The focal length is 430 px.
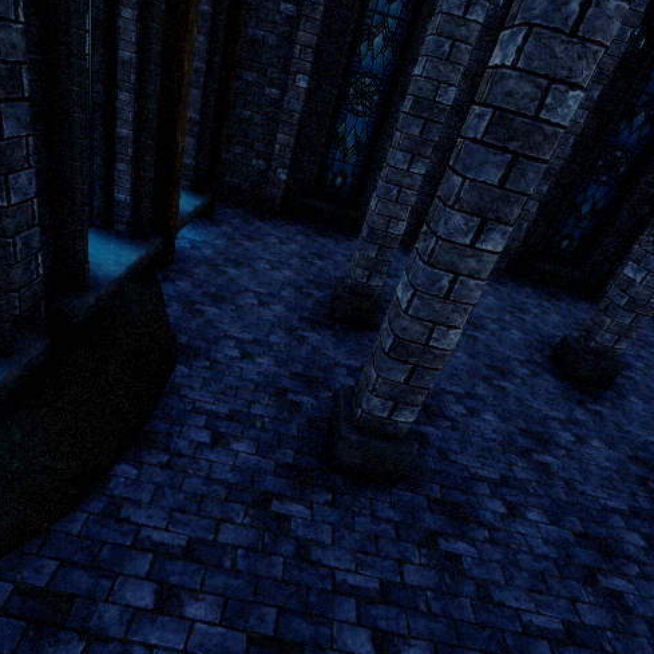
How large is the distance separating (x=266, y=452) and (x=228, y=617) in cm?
151

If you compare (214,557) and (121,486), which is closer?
(214,557)

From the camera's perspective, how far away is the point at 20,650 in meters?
2.21

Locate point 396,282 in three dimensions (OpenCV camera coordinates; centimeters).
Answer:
(140, -89, 904)

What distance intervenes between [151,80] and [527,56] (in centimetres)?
418

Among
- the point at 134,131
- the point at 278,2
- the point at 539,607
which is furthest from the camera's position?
the point at 278,2

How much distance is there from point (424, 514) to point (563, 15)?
372 centimetres

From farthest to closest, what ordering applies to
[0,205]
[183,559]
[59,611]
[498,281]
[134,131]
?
1. [498,281]
2. [134,131]
3. [0,205]
4. [183,559]
5. [59,611]

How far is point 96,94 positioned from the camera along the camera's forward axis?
16.1 feet

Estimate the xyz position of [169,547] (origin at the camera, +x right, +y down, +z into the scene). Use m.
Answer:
(-1.16, 1.62, 2.97)

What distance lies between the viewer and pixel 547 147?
2797 mm

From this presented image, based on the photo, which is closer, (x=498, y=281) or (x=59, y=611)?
(x=59, y=611)

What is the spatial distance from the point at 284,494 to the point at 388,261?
3814 mm

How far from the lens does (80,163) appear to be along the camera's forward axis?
3755 millimetres

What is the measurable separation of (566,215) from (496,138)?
1000 cm

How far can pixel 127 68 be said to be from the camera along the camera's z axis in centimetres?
480

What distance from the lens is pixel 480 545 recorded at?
3.86 meters

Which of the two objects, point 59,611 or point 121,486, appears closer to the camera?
point 59,611

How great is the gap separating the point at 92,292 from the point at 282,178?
22.7 feet

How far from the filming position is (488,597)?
135 inches

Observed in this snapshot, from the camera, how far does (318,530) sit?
347 centimetres

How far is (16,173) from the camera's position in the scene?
3189 millimetres

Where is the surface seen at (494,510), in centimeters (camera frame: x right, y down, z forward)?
(162, 181, 428)
